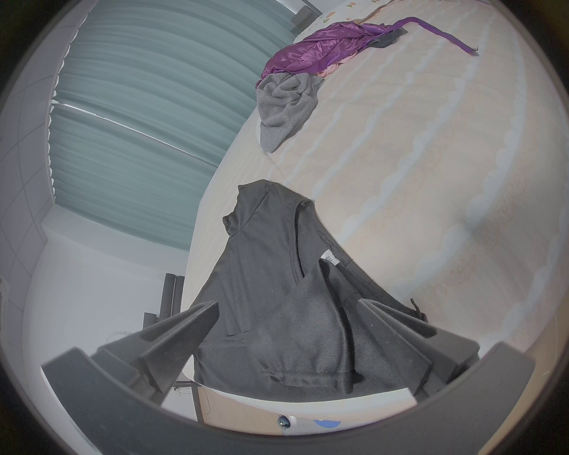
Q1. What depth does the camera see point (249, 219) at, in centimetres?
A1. 33 cm

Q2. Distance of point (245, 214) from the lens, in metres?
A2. 0.36 m

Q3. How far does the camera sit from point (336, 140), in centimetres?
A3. 20 cm

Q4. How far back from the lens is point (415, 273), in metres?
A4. 0.09 m

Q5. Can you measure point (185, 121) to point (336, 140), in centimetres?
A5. 164 cm

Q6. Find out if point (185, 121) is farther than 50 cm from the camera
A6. yes

